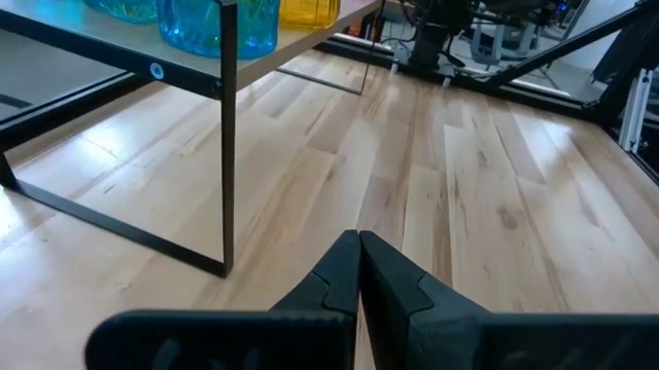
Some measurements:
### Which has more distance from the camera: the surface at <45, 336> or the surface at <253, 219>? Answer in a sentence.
Measured from the camera, the farther of the surface at <253, 219> and the surface at <45, 336> is the surface at <253, 219>.

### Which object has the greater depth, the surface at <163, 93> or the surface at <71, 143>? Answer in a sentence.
Between the surface at <71, 143> and the surface at <163, 93>, the one that lies farther from the camera is the surface at <163, 93>.

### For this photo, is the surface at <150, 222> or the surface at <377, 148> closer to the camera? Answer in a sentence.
Comparing the surface at <150, 222> and the surface at <377, 148>, the smaller distance from the camera belongs to the surface at <150, 222>.

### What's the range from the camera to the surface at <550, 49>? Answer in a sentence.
The surface at <550, 49> sits 60.5 centimetres from the camera.

